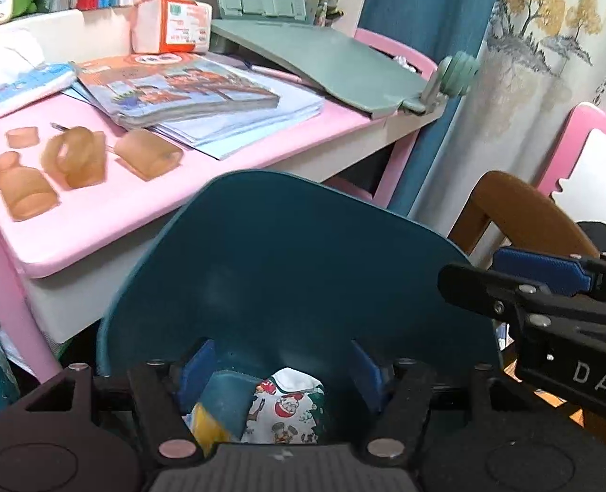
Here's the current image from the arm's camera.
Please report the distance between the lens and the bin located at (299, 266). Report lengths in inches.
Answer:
Approximately 12.7 inches.
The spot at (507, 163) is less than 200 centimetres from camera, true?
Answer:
Yes.
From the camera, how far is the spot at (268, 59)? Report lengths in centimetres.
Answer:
Depth: 50.0 centimetres.
